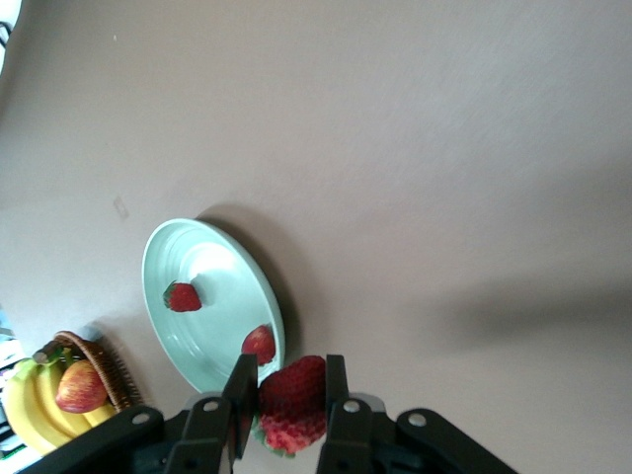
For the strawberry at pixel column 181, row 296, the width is 34 millimetres.
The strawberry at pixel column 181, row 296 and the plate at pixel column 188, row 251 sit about 46 millimetres from each other.
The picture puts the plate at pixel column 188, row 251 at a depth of 391 millimetres.
